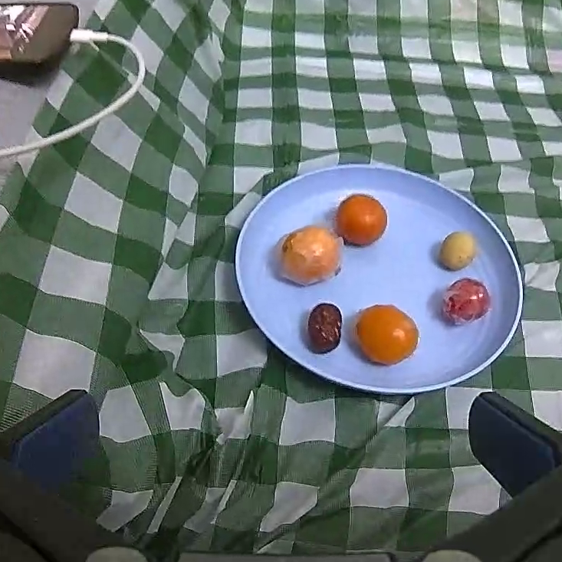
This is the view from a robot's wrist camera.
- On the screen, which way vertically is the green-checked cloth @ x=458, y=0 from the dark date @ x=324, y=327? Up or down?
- Up
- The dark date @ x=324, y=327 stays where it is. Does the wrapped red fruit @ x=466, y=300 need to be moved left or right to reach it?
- Left
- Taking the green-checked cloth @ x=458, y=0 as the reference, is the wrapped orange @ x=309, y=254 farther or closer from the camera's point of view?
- Closer
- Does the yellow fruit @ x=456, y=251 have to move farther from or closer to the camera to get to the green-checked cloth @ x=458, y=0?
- Farther
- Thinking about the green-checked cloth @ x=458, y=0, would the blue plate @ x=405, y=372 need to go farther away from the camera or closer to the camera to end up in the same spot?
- Farther
